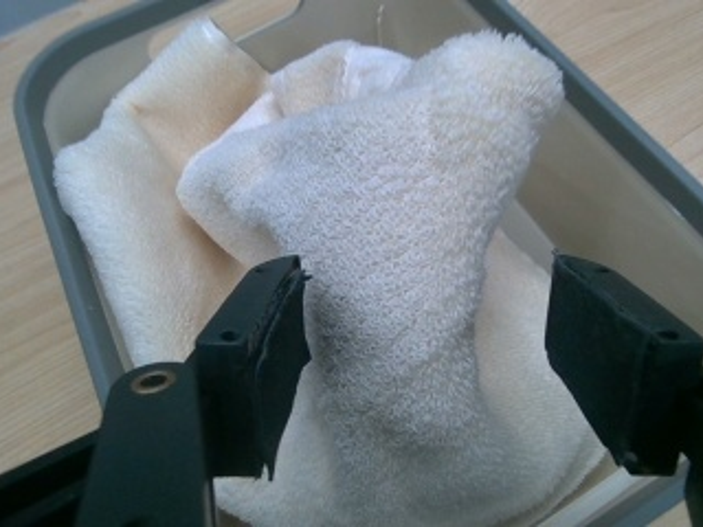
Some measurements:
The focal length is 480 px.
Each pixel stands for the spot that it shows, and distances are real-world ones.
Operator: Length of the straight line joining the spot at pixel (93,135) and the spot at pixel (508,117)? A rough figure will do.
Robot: 0.17 meters
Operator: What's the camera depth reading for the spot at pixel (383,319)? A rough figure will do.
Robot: 0.10 meters
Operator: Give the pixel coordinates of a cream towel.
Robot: (396,240)
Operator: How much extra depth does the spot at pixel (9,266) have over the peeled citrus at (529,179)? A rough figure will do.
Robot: peeled citrus not found
